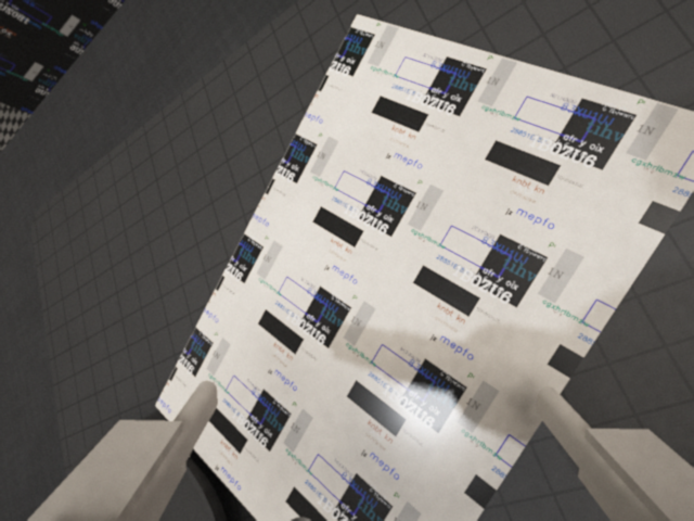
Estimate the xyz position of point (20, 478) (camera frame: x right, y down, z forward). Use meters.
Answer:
(-0.255, 0.169, 0.310)

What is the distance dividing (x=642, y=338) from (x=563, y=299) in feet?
0.132

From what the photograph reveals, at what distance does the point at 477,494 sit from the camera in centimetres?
14.9

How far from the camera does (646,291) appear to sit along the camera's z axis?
0.155m

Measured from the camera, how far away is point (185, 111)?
0.276 meters

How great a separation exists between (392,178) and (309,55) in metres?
0.112

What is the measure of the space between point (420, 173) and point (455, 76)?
0.044 m

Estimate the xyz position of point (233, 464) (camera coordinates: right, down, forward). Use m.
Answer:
(-0.056, 0.100, 0.197)

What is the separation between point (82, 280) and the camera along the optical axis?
304 mm

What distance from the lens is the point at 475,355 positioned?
0.155 metres

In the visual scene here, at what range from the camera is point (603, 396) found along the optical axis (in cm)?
15.7

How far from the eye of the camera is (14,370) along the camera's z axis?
0.329 metres

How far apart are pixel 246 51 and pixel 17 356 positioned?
307mm

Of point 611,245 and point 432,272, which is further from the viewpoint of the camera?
point 432,272

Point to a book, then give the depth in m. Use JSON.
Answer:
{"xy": [424, 277], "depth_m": 0.167}

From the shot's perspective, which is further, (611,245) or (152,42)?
(152,42)

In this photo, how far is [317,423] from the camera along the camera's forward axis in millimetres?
180

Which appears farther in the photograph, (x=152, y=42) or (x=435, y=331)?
(x=152, y=42)
